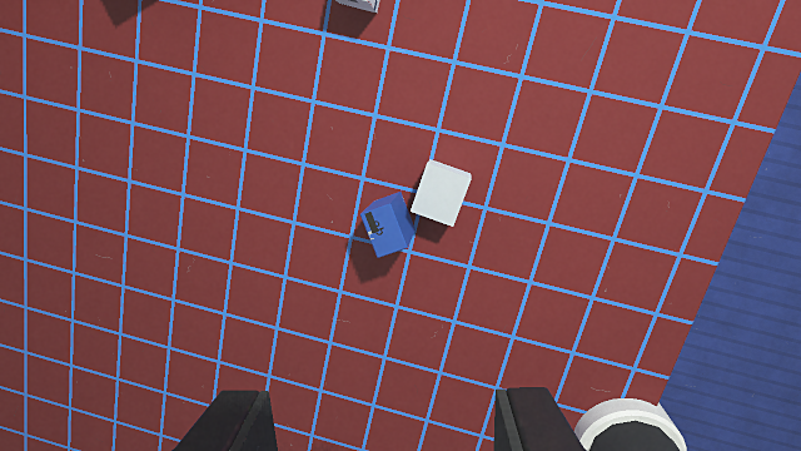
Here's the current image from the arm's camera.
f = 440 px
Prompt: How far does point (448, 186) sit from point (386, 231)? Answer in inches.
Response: 2.3

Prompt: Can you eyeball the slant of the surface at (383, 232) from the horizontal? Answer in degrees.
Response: 0

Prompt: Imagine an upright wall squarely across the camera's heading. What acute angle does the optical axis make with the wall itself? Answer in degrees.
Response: 15

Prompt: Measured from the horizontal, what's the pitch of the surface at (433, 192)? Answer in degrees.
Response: 0

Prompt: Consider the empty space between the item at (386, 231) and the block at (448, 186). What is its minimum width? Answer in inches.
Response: 0.3

